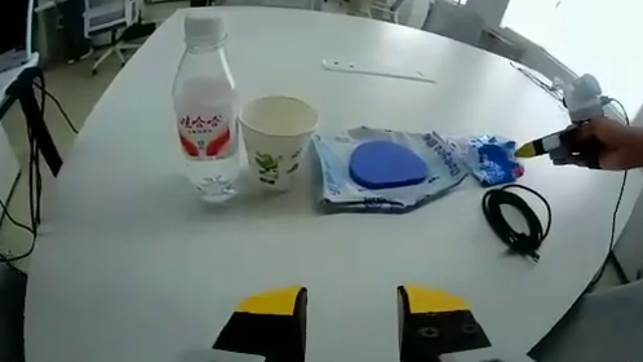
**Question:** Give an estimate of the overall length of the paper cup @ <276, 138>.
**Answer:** Lengthwise, the paper cup @ <276, 138> comes in at around 10 cm.

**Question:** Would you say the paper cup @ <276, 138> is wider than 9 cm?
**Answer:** no

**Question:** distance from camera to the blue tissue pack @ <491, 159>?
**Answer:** Measured from the camera, the blue tissue pack @ <491, 159> is 41 cm away.

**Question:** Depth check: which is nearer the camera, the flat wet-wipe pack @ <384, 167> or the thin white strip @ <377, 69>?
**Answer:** In the comparison between the flat wet-wipe pack @ <384, 167> and the thin white strip @ <377, 69>, the closer to the camera is the flat wet-wipe pack.

